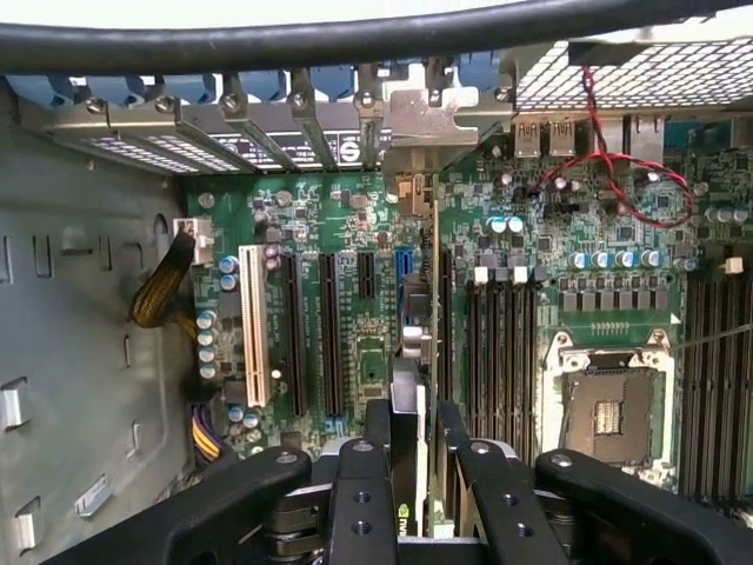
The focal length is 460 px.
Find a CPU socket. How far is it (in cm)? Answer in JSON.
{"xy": [606, 413], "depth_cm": 26.3}
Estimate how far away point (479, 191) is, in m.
0.249
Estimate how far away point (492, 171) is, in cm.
24.9
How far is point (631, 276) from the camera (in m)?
0.256
